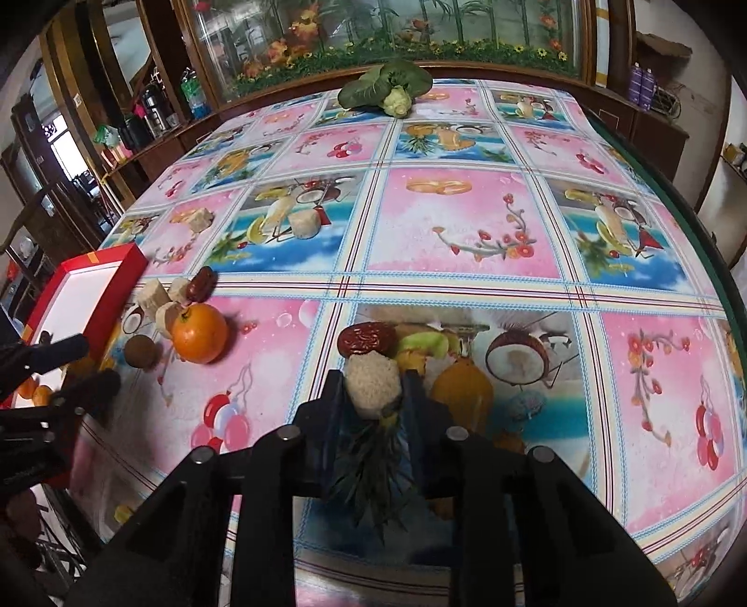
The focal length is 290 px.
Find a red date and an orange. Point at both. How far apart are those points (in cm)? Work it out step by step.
Red date: at (367, 339), depth ≈ 13.0 cm
Orange: at (199, 333), depth ≈ 13.5 cm
Gap in the image plane ≈ 9.1 cm
Depth gap = 13.5 - 13.0 = 0.5 cm
Straight-line distance = sqrt(gap in the image plane^2 + depth gap^2) = sqrt(9.1^2 + 0.5^2) = 9.1 cm
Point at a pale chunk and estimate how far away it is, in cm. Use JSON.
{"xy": [374, 383], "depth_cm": 10.9}
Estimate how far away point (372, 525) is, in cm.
9.1
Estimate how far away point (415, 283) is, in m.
0.162
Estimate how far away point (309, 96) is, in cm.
45.9
